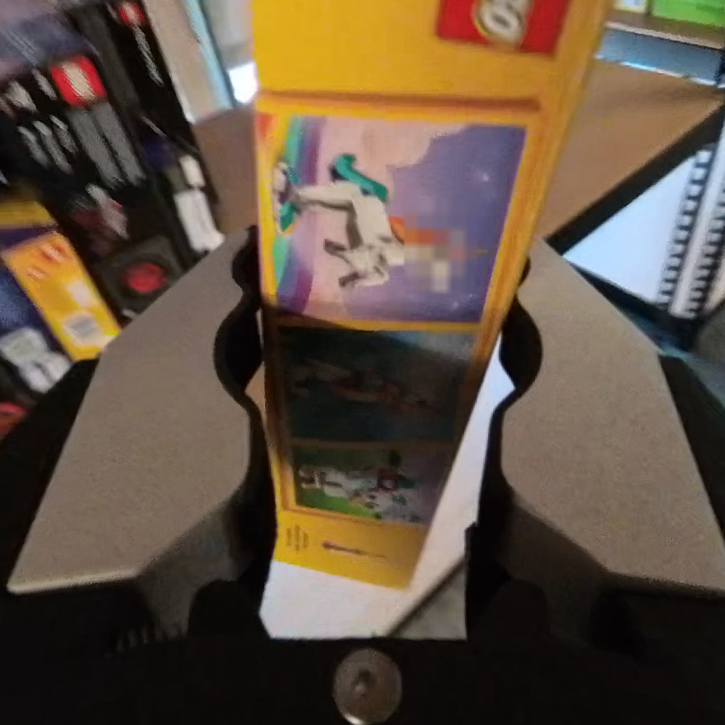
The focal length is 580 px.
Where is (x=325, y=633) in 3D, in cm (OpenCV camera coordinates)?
(-5.4, 40.1, 97.4)

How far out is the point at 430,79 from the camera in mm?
72

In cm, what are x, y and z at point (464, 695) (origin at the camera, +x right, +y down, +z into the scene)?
(0.9, 2.7, 5.4)

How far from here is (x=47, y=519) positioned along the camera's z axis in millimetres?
73

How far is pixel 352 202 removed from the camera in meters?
0.09

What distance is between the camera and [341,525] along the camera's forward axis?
162 mm

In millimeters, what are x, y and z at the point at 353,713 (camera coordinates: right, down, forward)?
(-1, 30, 58)

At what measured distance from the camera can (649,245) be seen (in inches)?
53.57

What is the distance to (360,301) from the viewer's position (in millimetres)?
101

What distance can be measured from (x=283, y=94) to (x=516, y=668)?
7.1 centimetres

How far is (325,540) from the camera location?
169 millimetres

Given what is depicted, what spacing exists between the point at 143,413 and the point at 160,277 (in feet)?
1.81

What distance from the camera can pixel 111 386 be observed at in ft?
0.29

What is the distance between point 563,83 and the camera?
70mm
